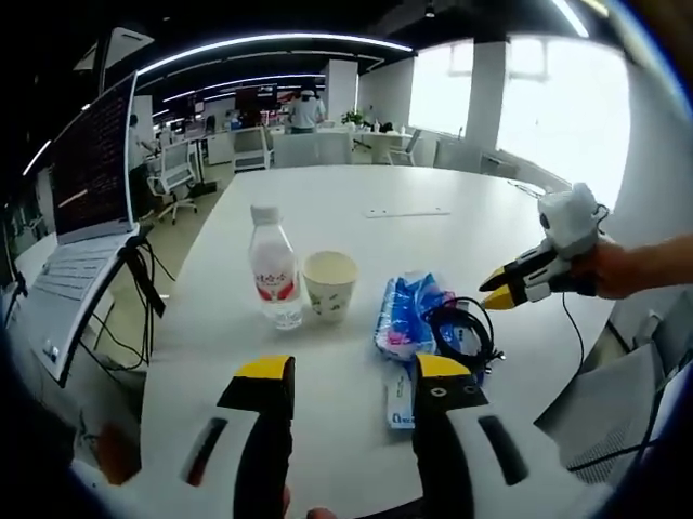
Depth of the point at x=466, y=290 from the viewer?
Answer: approx. 0.38 m
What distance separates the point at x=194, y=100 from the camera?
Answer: approx. 2.03 m
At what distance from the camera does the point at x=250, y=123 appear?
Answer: approx. 2.33 m
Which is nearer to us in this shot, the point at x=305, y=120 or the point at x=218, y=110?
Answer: the point at x=305, y=120
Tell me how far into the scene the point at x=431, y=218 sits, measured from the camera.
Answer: approx. 0.63 m
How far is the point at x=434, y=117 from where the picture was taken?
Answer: approx. 3.33 m
